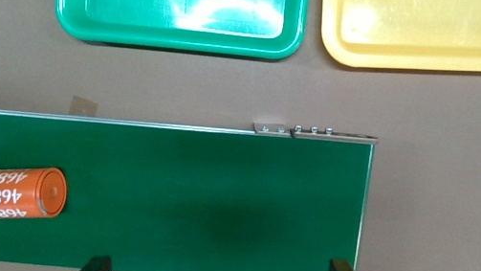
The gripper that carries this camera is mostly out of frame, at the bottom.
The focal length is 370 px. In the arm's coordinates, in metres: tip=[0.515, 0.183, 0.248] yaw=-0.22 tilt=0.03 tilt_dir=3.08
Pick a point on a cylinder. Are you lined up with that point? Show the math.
Cylinder: at (9, 193)
Spot straight below the gripper: (241, 173)
Gap right in the picture ≈ -0.201 m
Gap up in the picture ≈ -0.008 m
Picture right, in the arm's axes = (cos(yaw), sin(yaw)) = (cos(-0.22), sin(-0.22)) = (0.976, -0.218)
Picture up, in the arm's axes = (-sin(yaw), cos(yaw)) = (0.218, 0.976)
Move = gap right * picture right + gap up * picture up = -0.201 * (0.976, -0.218) + (-0.008) * (0.218, 0.976) = (-0.198, 0.036) m
Goal = tip + move = (0.515, 0.183) + (-0.198, 0.036) = (0.317, 0.219) m
Length of the move = sqrt((-0.198)^2 + 0.036^2) = 0.201 m
Lined up (within 0.02 m)? 0.201 >= 0.02, so no
